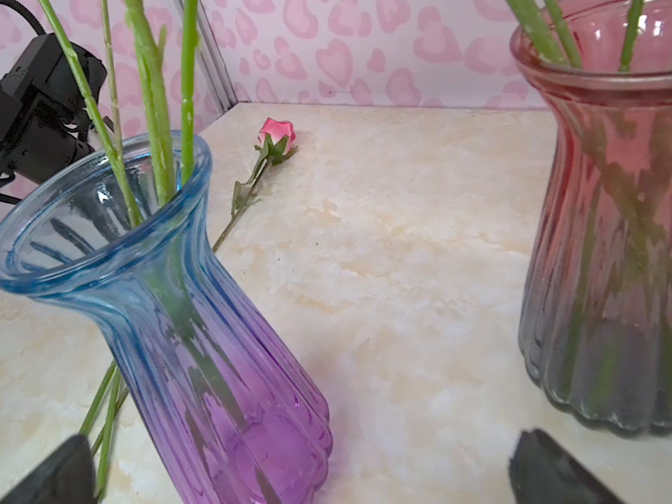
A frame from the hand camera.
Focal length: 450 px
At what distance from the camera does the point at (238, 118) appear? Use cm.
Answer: It's roughly 79.4 cm from the lens.
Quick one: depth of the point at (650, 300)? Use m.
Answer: About 0.229 m.
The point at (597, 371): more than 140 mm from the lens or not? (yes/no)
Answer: yes
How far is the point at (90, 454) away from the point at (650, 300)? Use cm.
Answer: Close to 24.2 cm.
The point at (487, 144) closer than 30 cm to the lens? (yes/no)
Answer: no
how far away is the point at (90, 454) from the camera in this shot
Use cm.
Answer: Its depth is about 9.4 cm.
